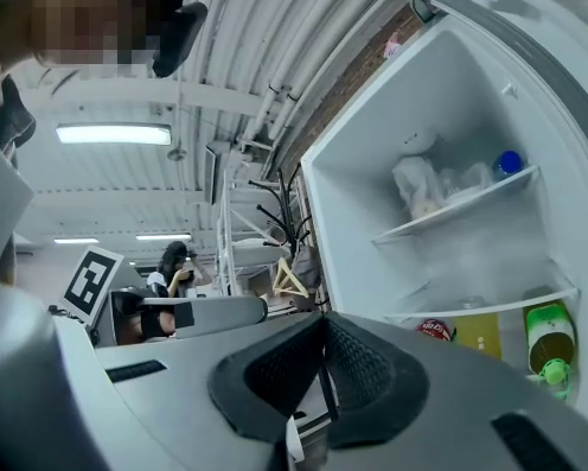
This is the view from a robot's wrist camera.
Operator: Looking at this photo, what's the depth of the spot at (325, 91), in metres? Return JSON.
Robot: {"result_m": 1.237}
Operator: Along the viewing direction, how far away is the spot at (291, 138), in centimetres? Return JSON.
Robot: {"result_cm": 177.2}
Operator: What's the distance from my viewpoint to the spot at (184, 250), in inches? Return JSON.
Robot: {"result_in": 57.6}
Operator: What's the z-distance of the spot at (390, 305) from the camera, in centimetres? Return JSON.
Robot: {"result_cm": 42.3}
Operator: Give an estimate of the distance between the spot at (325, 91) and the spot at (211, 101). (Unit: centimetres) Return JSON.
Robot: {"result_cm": 102.2}
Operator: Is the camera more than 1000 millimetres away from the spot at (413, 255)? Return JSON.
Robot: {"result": false}
